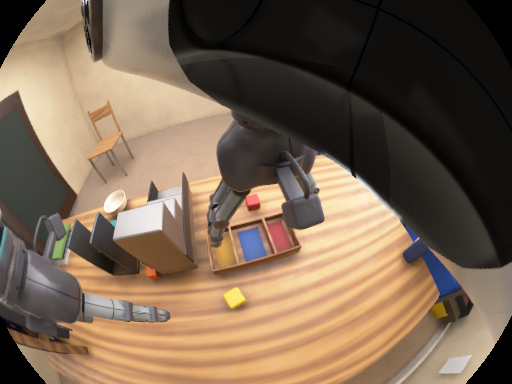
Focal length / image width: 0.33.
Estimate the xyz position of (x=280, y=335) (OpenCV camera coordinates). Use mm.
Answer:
(58, 339, 302)

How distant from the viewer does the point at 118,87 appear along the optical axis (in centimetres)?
179.2

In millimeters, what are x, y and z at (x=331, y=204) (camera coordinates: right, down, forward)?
(262, 43, 554)

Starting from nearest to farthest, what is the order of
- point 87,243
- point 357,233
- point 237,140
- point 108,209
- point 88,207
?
1. point 237,140
2. point 87,243
3. point 357,233
4. point 108,209
5. point 88,207

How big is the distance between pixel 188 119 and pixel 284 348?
127.19 inches

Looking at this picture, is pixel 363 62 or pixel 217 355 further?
pixel 217 355

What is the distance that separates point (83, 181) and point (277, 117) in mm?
3385

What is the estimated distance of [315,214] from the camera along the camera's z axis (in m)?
0.090

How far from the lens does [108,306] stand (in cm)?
8.9

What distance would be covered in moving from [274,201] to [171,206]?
1.084 ft

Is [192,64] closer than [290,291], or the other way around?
[192,64]

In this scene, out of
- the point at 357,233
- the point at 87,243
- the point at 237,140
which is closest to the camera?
the point at 237,140

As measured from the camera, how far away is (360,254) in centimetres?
42.5

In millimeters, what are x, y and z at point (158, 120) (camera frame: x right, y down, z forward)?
(-1739, -1275, 2529)

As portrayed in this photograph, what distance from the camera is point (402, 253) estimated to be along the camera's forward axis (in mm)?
402

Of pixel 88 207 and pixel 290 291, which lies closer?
pixel 290 291

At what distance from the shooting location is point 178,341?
0.279 metres

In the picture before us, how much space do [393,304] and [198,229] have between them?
0.644m

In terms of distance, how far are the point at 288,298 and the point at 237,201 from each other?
34.5 cm

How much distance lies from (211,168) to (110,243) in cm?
158.5

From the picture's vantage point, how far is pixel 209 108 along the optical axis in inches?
106.60

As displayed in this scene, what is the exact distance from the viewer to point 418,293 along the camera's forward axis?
0.299 m

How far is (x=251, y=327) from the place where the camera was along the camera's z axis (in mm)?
318
